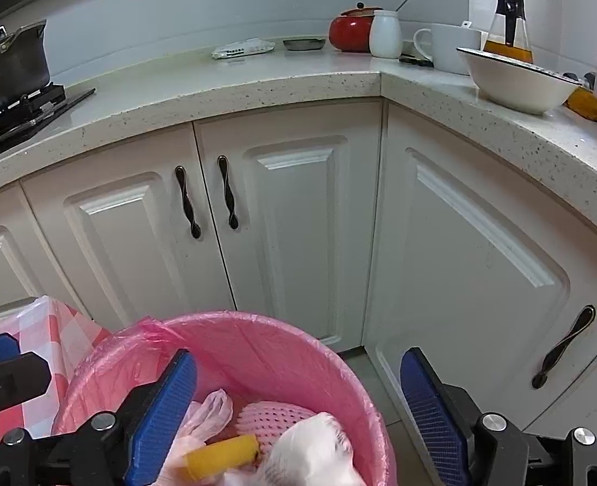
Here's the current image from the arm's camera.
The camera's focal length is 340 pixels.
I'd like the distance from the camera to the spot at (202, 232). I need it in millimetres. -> 545 mm
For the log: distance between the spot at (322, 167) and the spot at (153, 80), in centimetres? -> 42.2 cm
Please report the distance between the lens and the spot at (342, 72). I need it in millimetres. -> 430 mm
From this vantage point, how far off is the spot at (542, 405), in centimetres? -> 27.3 cm
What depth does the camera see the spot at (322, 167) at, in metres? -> 0.542 m
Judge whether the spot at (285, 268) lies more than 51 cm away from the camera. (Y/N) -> Y
